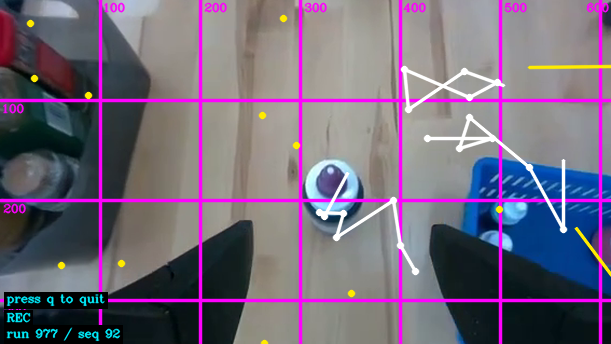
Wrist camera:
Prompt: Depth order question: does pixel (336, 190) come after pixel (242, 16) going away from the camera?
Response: nope

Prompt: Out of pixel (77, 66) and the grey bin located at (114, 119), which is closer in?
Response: the grey bin located at (114, 119)

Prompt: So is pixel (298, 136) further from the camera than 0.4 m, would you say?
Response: nope

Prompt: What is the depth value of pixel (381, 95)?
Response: 0.292 m

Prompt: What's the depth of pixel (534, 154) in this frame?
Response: 0.267 m

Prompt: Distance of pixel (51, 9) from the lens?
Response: 0.348 m

